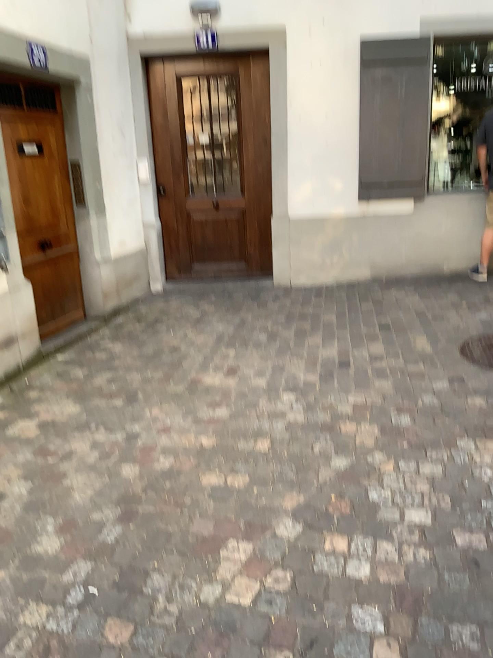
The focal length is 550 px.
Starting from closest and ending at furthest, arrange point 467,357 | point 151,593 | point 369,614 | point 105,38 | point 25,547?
point 369,614
point 151,593
point 25,547
point 467,357
point 105,38

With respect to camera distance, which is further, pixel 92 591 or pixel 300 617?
pixel 92 591

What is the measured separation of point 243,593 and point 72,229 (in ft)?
11.7

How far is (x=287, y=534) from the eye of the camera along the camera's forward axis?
6.72ft

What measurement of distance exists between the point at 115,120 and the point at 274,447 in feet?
11.9

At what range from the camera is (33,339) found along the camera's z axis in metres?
3.88

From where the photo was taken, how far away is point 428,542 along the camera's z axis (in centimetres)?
197

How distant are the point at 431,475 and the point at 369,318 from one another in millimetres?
2018

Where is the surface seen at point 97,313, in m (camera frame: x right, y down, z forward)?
(-1.32, -0.12, 4.83)

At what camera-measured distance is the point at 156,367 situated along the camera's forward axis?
12.0ft

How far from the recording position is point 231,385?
10.8ft

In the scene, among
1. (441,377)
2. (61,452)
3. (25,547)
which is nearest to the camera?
(25,547)

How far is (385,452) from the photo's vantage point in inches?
98.3

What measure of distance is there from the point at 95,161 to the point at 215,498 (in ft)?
10.9

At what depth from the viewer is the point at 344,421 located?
278cm

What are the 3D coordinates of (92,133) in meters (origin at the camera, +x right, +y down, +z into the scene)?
(-1.28, -1.59, 4.52)

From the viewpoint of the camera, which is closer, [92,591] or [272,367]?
[92,591]

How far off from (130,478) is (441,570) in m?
1.32

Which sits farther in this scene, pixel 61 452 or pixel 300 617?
pixel 61 452

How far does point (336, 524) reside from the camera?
2.08 m

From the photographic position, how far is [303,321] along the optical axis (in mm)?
4301

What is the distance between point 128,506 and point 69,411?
105 centimetres

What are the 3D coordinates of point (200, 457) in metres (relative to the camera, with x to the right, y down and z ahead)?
(-0.22, 0.61, 2.57)
